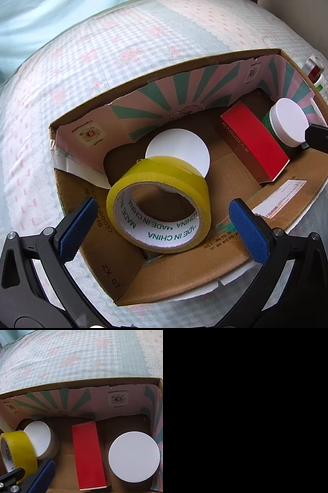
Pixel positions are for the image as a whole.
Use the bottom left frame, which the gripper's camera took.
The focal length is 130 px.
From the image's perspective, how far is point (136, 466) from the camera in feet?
0.457

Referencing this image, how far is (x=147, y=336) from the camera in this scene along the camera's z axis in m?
0.321

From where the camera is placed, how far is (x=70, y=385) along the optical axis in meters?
0.181

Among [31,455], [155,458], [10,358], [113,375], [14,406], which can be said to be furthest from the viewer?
[10,358]

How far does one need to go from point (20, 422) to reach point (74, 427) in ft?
0.538

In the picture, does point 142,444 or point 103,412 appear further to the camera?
point 103,412

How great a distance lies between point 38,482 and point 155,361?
330 millimetres

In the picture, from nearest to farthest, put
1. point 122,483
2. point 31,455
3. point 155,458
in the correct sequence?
1. point 155,458
2. point 122,483
3. point 31,455

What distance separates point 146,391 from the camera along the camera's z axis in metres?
0.162

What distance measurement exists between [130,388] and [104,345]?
0.245 metres

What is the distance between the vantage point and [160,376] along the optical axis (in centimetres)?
24.4

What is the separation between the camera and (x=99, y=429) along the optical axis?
23.2cm

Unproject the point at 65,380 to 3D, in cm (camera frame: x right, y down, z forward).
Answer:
(-4.3, -7.7, 32.1)

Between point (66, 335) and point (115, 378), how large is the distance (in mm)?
402

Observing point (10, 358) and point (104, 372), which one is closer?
point (104, 372)

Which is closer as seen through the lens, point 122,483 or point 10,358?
point 122,483

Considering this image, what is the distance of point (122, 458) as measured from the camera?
15.0 cm

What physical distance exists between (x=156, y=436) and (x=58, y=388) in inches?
6.21

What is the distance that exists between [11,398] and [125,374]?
0.805 ft

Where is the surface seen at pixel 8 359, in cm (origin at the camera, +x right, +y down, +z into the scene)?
(-38.6, -26.6, 54.8)

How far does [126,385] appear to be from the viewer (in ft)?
0.527

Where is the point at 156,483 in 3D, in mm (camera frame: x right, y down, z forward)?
(99, 99, 135)

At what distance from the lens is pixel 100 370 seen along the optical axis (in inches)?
11.76
